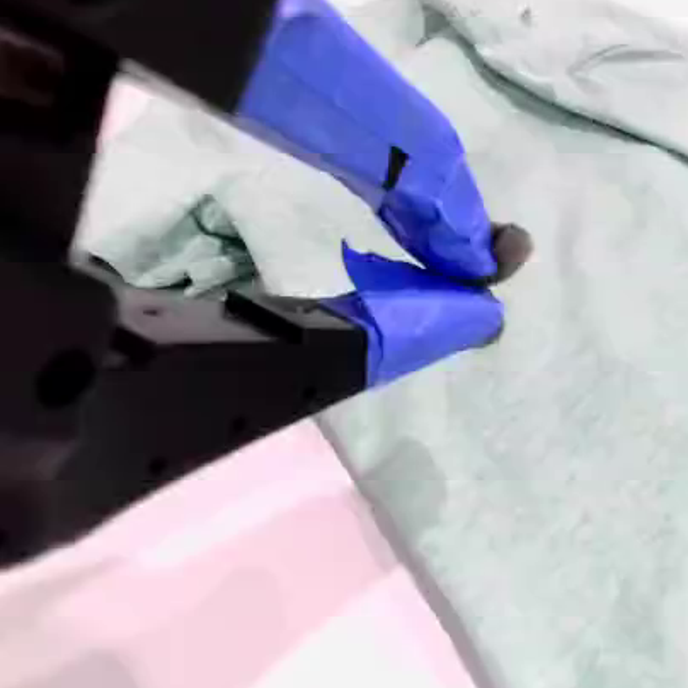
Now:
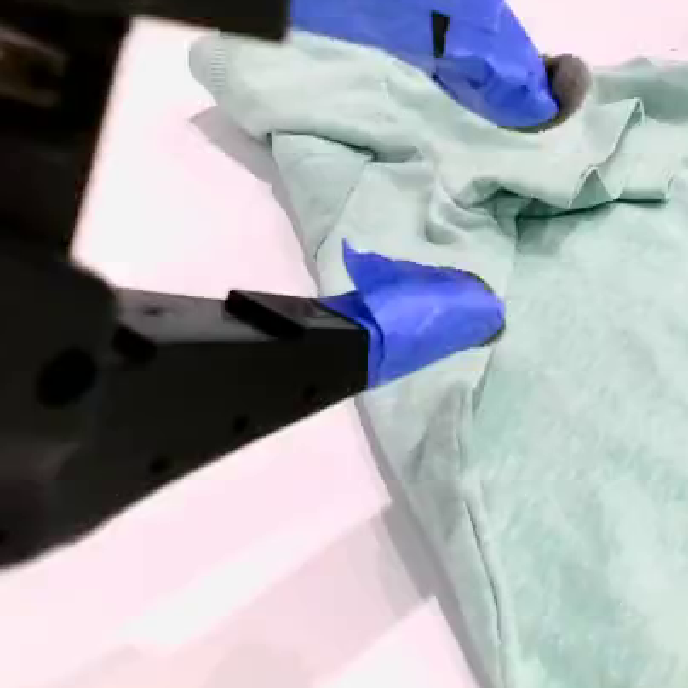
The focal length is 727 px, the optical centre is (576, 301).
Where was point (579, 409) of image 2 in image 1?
[676, 420]
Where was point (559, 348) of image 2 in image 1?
[670, 348]
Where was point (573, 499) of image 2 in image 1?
[647, 515]
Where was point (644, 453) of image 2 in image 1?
out of view
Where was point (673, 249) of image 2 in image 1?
out of view
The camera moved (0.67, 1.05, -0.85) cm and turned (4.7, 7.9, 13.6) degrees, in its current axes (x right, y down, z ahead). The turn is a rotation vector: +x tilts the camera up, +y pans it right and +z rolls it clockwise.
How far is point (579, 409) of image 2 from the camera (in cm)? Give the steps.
Same point in image 1: (676, 420)
Lens distortion: too large to triangulate
Depth by eye ≈ 16.3 cm
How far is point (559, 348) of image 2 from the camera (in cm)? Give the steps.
Same point in image 1: (670, 348)
Lens distortion: small
Without the rotation = (670, 348) rotated by (-4.7, -7.9, -13.6) degrees = (586, 396)
Disparity in y = 396 - 348 = 48 px
Pixels from centre = 396 - 301 = 95 px
Depth = (focal length · move down - pixels from centre · move ahead) / disparity = (727 · 1.05 - 95 · (-0.85)) / 48 = (763.35 - (-80.75)) / 48 = 844.1 / 48 = 17.6 cm
